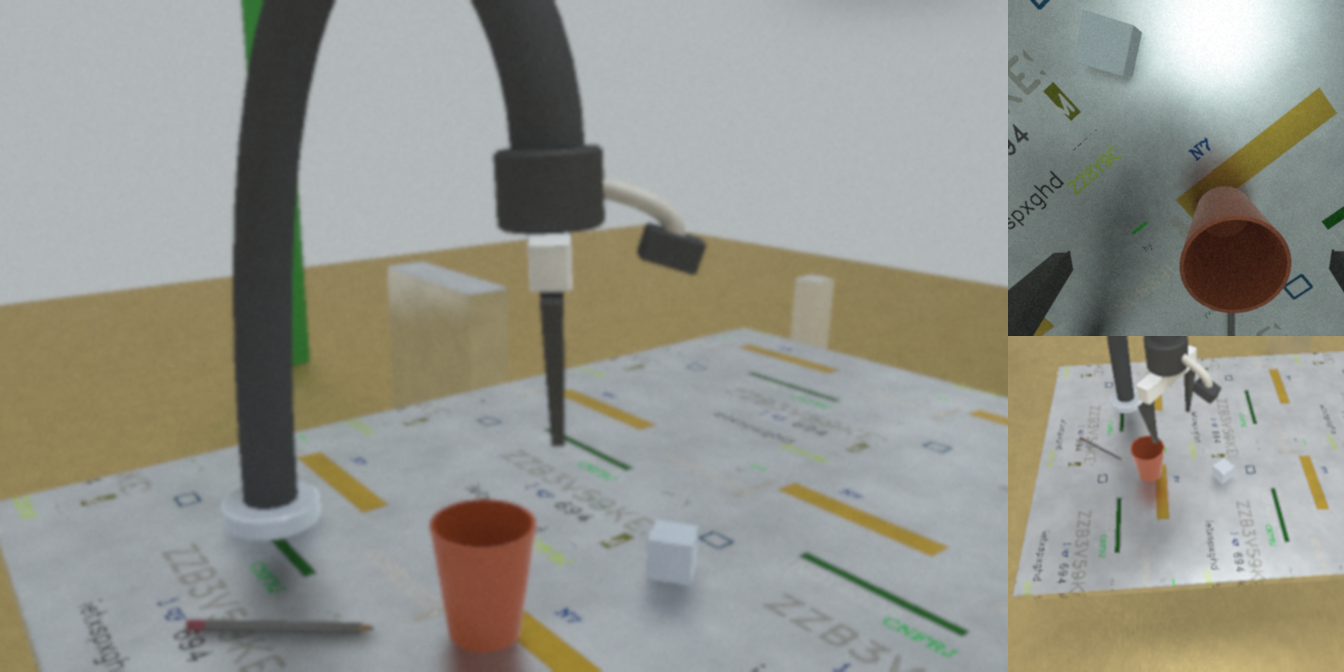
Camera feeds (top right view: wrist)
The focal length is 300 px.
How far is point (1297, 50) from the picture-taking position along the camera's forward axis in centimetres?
24.8

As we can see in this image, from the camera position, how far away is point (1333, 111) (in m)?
0.259

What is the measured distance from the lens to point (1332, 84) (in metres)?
0.253

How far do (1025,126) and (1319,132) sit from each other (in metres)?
0.262

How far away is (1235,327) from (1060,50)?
32.5cm

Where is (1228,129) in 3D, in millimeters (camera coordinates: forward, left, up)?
(270, -47, 34)

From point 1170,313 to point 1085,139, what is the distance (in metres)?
0.203

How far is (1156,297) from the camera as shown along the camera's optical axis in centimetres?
32.5

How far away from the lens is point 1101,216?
30.2 cm

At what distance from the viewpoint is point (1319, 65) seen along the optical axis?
0.820 feet

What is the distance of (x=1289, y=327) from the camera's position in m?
0.326

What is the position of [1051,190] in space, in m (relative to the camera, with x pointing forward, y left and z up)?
(0.297, 0.118, -0.021)

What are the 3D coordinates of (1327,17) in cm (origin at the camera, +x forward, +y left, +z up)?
(23.9, -12.3, 12.3)

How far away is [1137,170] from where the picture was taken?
0.286 meters

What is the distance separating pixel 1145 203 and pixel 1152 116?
0.273 feet

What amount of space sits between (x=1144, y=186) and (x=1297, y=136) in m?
0.148

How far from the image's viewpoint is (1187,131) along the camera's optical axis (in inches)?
10.74
